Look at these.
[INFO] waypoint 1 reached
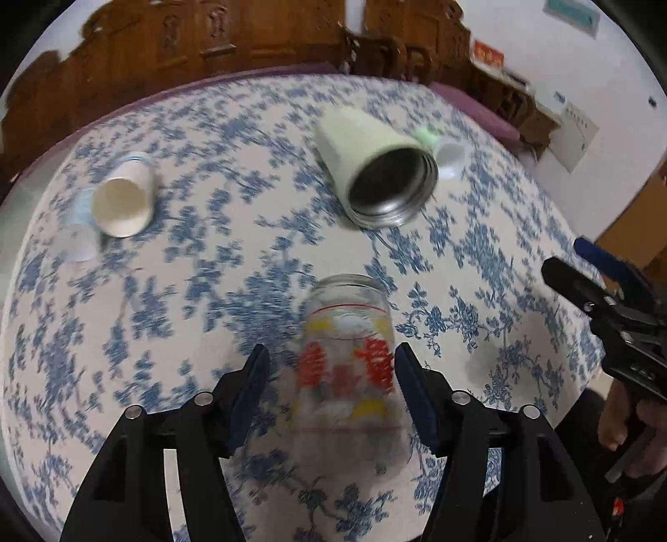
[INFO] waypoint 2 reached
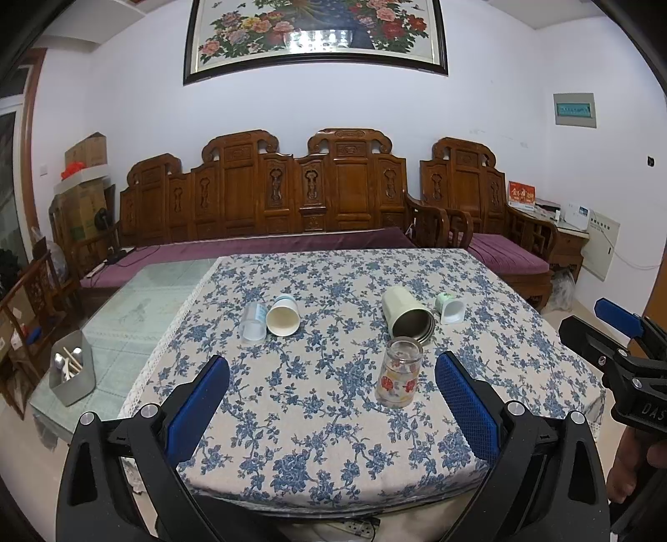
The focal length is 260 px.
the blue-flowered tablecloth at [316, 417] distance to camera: 0.353 meters
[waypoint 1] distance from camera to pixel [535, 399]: 0.170 meters
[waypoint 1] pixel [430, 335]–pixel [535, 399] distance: 0.139 meters
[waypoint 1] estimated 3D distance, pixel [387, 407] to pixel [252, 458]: 0.100 meters
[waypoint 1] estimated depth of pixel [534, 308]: 0.220 meters
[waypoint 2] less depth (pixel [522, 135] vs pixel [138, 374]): pixel [138, 374]
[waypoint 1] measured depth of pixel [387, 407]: 0.109 meters
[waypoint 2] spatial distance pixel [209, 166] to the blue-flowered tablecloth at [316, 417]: 1.633 meters
